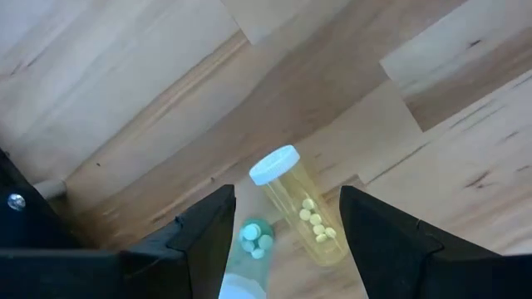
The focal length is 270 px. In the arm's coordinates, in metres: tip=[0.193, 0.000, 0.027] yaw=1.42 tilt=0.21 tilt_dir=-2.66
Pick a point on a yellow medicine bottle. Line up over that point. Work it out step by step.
Yellow medicine bottle: at (303, 211)
Going straight down, the gripper lands at: (295, 175)
Gap right in the picture ≈ 0.004 m
Gap up in the picture ≈ -0.023 m
Picture right, in the arm's axes = (cos(yaw), sin(yaw)) = (cos(1.42), sin(1.42)) = (0.150, 0.989)
Picture up, in the arm's axes = (-sin(yaw), cos(yaw)) = (-0.989, 0.150)
Move = gap right × picture right + gap up × picture up = 0.004 × (0.150, 0.989) + (-0.023) × (-0.989, 0.150) = (0.023, 0.001) m
New position = tip + move = (0.193, 0.000) + (0.023, 0.001) = (0.216, 0.001) m
Length of the move = √(0.023² + 0.001²) = 0.023 m
Lined up to begin with (within 0.02 m)? 0.023 ≥ 0.02, so no
